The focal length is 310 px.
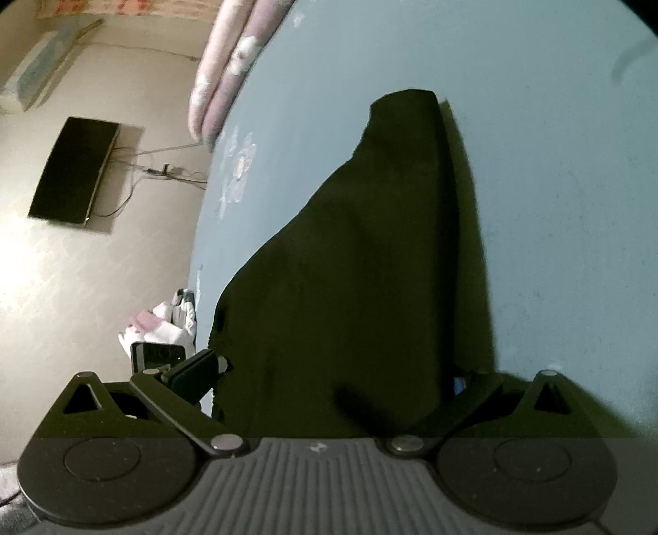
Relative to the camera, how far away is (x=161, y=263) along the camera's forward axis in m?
1.623

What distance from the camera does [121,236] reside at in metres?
1.517

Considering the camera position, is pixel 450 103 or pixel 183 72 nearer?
pixel 450 103

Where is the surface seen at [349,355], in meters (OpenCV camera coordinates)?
(0.014, 0.034, 0.141)

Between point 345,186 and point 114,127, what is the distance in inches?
82.21

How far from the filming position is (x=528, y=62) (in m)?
0.092

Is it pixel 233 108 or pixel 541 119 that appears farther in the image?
pixel 233 108

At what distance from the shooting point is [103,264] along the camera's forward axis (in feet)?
4.751

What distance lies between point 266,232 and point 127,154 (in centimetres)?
185.0

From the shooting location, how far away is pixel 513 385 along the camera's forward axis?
0.098 m

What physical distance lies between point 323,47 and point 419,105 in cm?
27.9

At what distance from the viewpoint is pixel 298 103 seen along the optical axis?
1.140ft

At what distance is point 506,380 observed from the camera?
3.98 inches

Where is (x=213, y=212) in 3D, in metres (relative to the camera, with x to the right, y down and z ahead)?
(-0.310, -0.201, 0.830)

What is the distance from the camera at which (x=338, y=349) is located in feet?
0.478

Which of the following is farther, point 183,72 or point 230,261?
point 183,72

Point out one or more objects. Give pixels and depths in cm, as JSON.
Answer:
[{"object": "bed", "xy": [555, 165], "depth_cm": 8.8}, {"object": "floor", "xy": [103, 268], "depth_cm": 144.8}, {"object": "garment", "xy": [350, 268], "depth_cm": 15.4}]

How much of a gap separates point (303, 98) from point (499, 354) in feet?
1.184
